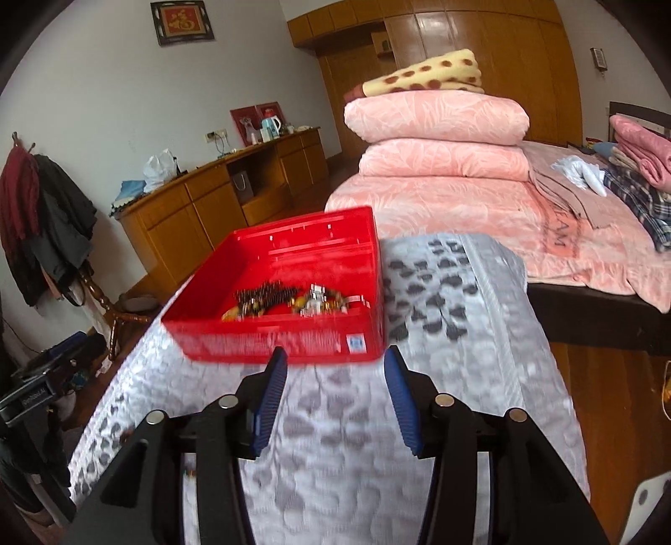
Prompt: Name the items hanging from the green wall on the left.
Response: The wall is white, not green; clothes hang there.

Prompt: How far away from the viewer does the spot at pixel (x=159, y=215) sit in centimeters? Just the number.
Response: 126

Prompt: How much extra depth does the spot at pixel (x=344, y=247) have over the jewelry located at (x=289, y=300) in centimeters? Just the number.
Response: 9

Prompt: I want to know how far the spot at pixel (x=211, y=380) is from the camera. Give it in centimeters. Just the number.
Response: 25

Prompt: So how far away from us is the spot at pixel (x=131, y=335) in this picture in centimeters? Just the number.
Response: 124

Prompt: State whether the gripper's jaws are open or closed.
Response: Open

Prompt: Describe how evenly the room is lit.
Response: The room is fairly evenly lit, with soft light and some darker areas near the edges.

